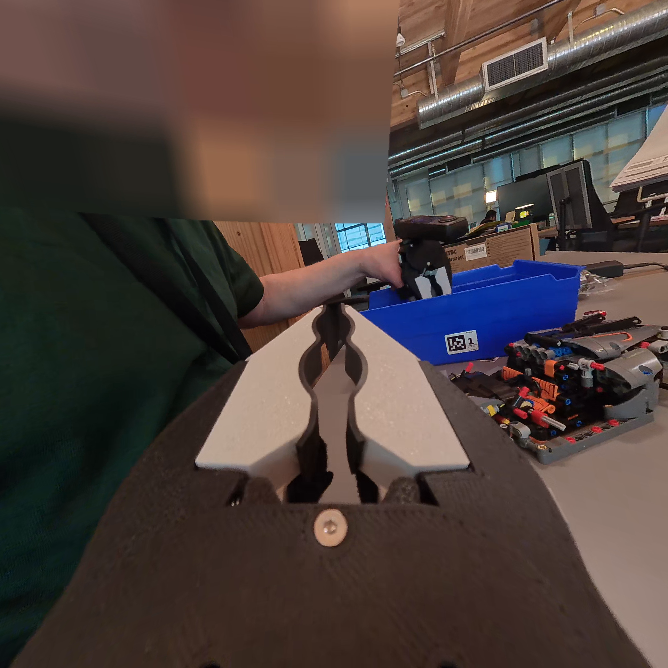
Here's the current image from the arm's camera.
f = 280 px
### How far is it from the surface at x=341, y=263 over to the surface at x=297, y=332 (cm)?
43.2 cm.

### Work out how far the surface at x=399, y=223 is from the camera's viewpoint. (in cm)
45.4 cm.

### Distance of the surface at x=599, y=203 from the lens (cm)?
181.1 cm.

### What's the depth to the surface at x=341, y=263 (cm)?
52.0 cm.

### Of the surface at x=634, y=15 and the surface at x=193, y=268, which lies nearer to the camera?
The surface at x=193, y=268.

### How distant is the surface at x=359, y=553 from the surface at x=193, y=268 (cm)?
31.3 cm.

### what depth is the surface at x=297, y=332 at
(in cm)
10.9 cm.

